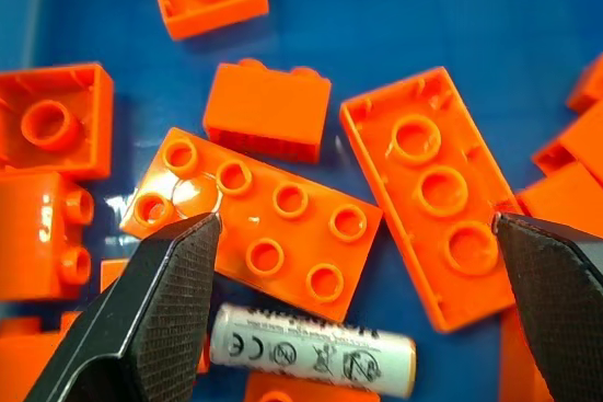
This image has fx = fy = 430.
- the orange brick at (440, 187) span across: 3.1 centimetres
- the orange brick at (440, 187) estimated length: 6.1 centimetres
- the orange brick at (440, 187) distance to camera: 11.0 centimetres
